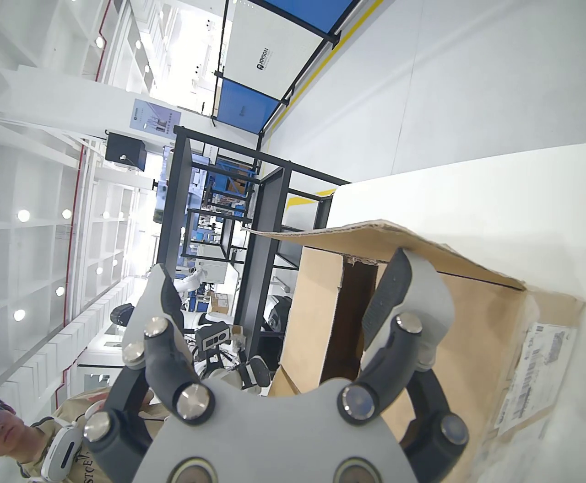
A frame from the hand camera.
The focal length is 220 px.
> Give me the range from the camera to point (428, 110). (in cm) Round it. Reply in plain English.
Point (428, 110) is at a depth of 110 centimetres.
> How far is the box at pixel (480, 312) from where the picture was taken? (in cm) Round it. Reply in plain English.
The range from the camera to the box at pixel (480, 312) is 14 centimetres.
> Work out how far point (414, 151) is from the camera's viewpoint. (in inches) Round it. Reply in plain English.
From where the picture was taken, point (414, 151) is about 45 inches away.
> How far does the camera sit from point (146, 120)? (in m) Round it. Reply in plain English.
Point (146, 120) is at a depth of 3.07 metres.
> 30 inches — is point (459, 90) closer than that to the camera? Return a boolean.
False
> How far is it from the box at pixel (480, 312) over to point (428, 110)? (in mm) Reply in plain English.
From the box at pixel (480, 312) to point (428, 110) it is 1366 millimetres.
